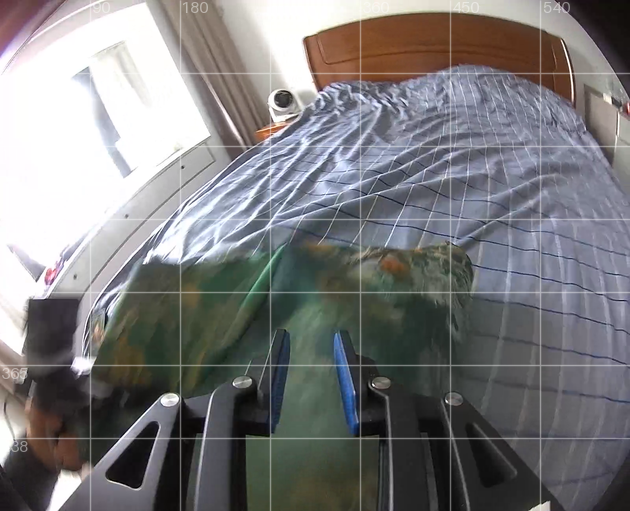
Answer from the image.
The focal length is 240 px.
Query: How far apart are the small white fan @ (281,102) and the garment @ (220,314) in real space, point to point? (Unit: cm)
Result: The distance is about 196.6 cm.
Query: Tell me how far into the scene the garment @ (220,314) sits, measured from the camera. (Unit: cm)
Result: The depth is 19.0 cm.
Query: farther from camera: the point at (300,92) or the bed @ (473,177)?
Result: The point at (300,92), by depth.
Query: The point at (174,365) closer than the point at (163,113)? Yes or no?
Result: Yes
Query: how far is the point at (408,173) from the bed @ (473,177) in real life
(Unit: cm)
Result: It comes to 14.7 cm.
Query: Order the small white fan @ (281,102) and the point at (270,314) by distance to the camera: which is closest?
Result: The point at (270,314) is closest.
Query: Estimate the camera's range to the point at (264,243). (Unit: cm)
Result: About 40.6 cm from the camera.
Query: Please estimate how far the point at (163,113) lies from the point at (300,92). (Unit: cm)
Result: Roughly 149.6 cm in a straight line.
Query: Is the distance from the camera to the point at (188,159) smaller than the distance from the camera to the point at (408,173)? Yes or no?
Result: No
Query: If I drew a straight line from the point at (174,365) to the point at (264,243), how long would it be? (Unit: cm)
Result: Roughly 27.0 cm.
